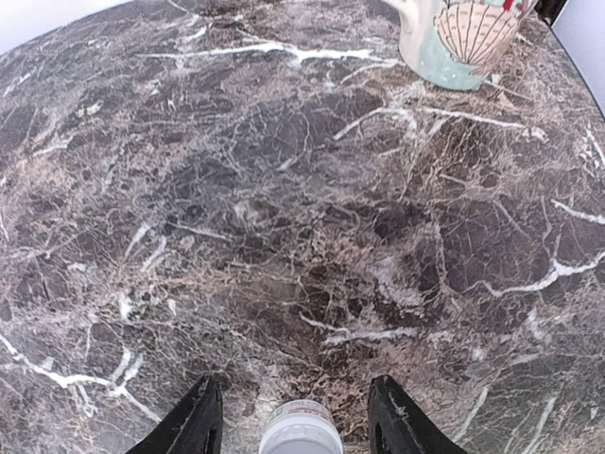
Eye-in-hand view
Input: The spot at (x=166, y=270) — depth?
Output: 0.17 metres.
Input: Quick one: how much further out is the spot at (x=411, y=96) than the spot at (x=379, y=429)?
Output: 0.12 metres.
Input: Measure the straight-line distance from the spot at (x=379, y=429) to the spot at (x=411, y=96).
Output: 0.20 metres.
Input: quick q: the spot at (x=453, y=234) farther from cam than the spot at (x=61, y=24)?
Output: No.
